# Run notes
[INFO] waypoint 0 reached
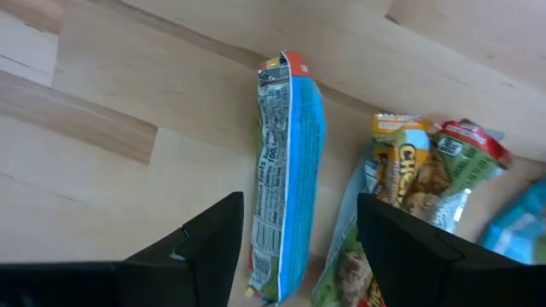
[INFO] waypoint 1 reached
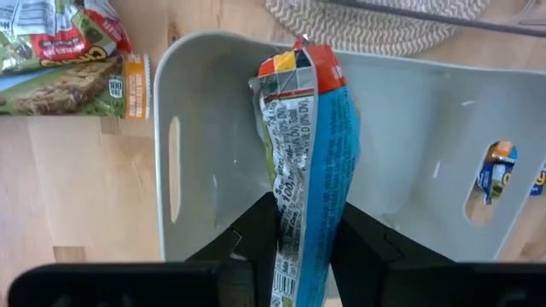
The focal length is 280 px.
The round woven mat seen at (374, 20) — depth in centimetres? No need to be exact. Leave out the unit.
17
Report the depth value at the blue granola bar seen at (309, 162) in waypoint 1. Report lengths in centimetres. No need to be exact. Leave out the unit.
8
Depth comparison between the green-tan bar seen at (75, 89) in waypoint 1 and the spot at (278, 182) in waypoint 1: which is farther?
green-tan bar seen at (75, 89) in waypoint 1
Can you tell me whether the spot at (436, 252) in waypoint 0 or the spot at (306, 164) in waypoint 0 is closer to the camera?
spot at (436, 252) in waypoint 0
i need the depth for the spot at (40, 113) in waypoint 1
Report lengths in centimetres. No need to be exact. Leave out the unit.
15
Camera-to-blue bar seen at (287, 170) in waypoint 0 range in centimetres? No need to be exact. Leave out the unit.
12
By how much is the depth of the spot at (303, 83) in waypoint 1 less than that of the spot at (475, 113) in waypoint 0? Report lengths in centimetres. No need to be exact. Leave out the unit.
8
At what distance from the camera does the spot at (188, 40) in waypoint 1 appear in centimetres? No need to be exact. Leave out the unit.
10
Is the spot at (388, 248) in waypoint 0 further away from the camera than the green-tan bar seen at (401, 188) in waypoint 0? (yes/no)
No.
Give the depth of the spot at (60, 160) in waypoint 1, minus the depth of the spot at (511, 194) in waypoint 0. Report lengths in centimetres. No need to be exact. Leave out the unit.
3
